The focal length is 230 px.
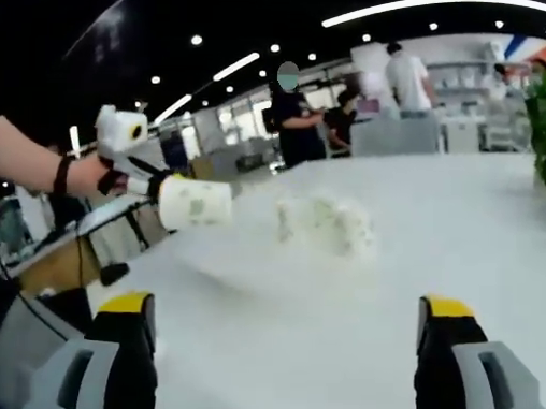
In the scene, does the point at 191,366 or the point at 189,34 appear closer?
the point at 191,366

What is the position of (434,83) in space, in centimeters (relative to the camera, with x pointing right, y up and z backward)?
(320.5, 242.4, -322.6)

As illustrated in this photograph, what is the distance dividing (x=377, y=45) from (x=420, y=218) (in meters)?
5.198

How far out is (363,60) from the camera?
4.063 metres

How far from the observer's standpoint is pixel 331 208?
43.4cm

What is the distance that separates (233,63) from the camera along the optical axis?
4.135m

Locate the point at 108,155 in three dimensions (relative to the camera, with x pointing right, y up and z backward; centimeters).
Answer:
(-25.1, 7.2, -27.4)

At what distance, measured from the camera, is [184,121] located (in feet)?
17.358

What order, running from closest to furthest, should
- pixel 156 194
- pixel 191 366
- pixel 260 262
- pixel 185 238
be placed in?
1. pixel 191 366
2. pixel 156 194
3. pixel 260 262
4. pixel 185 238

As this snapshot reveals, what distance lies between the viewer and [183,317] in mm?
316

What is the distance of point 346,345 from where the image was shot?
21.1 centimetres

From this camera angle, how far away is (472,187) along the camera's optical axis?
17.39 inches

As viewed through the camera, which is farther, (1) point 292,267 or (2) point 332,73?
(2) point 332,73

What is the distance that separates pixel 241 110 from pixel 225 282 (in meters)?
5.697

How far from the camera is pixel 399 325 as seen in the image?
208 millimetres

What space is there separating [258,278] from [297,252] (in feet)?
0.308

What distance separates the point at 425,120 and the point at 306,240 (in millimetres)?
874

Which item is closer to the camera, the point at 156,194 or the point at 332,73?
the point at 156,194

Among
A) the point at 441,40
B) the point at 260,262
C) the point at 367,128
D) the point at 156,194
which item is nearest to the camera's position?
the point at 156,194

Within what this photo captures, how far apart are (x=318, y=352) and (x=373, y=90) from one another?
324.8 cm

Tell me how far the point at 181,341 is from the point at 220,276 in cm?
16.3

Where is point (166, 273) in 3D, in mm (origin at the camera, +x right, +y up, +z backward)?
(-244, -157, -464)

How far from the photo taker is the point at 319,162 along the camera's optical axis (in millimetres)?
1206
